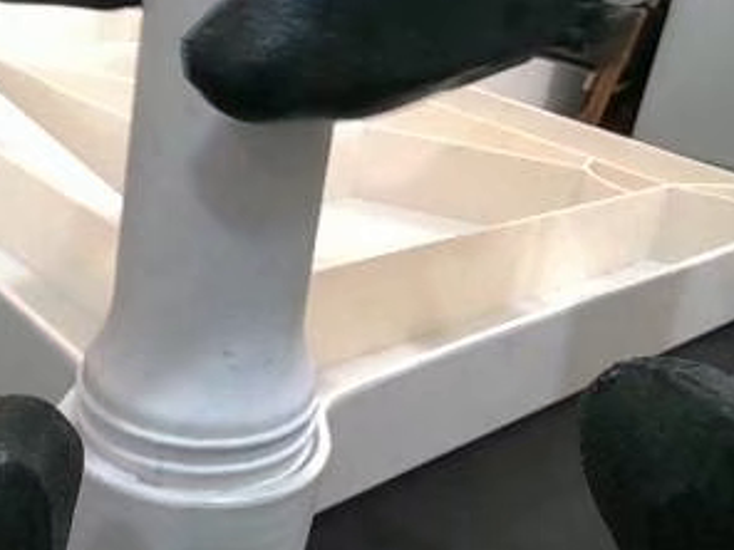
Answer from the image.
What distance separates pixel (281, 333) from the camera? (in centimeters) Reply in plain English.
Pixel (281, 333) is at a depth of 20.1 centimeters.
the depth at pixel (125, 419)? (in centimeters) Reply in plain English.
The range from the camera to pixel (125, 419) is 20.1 centimeters.
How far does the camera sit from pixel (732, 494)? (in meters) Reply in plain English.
The camera is separated from pixel (732, 494) by 0.079 meters.
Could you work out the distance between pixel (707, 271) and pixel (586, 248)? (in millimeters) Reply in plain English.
Pixel (707, 271) and pixel (586, 248) sit about 46 millimeters from each other.
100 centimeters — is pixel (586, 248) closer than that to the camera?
Yes.
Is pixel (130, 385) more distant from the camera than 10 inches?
No.
